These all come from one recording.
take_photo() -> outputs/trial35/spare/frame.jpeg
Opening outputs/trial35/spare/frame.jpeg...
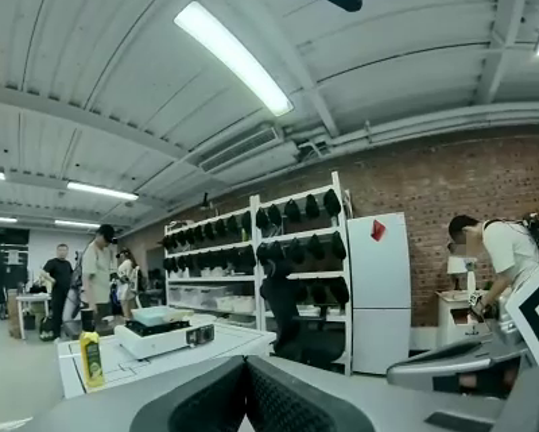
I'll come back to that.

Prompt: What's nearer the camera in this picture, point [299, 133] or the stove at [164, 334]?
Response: The stove at [164, 334]

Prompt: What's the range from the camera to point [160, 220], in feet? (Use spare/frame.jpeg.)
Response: 16.1 feet

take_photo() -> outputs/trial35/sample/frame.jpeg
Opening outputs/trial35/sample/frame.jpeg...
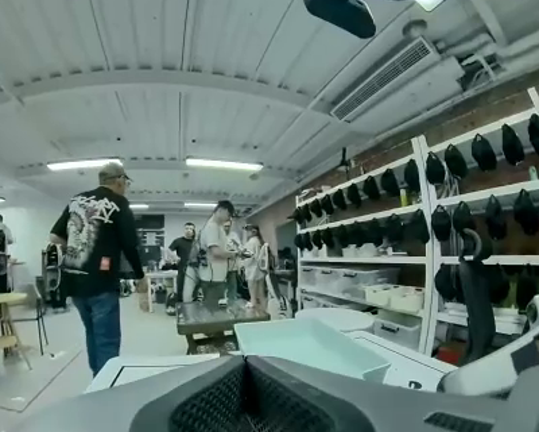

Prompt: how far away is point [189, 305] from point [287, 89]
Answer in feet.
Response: 8.7 feet

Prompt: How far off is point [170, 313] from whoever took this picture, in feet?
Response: 10.9 feet

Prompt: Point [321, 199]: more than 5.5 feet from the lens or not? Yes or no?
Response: Yes

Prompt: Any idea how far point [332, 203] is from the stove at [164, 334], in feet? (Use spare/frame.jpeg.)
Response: 6.2 feet

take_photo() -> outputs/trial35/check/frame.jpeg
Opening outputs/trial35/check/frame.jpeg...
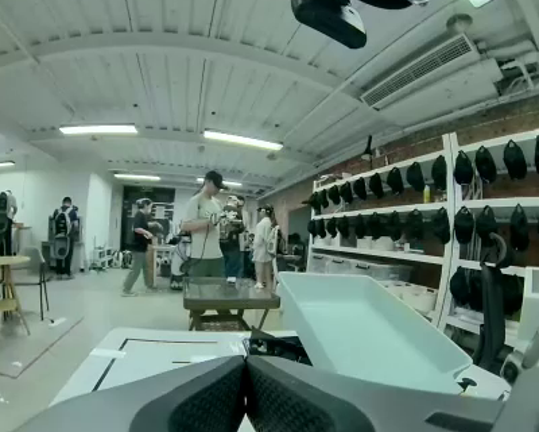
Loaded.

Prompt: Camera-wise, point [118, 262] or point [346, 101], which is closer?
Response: Point [346, 101]

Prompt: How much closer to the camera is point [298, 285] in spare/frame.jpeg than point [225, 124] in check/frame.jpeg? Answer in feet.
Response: 5.1 feet

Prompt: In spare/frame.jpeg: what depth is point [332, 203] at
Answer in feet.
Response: 6.9 feet

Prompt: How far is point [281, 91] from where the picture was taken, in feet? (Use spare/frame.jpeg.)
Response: 5.8 feet

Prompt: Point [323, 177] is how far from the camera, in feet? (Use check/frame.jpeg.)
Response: 10.9 feet

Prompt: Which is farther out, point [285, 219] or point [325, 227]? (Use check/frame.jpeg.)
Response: Point [285, 219]

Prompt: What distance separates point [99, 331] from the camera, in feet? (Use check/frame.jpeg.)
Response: 5.0 feet

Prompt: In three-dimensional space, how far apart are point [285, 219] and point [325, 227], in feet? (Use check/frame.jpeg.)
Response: 7.3 feet

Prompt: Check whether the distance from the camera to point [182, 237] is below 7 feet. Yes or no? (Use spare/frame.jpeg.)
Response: No

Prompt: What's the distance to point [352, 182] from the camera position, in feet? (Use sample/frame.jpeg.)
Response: 7.9 feet

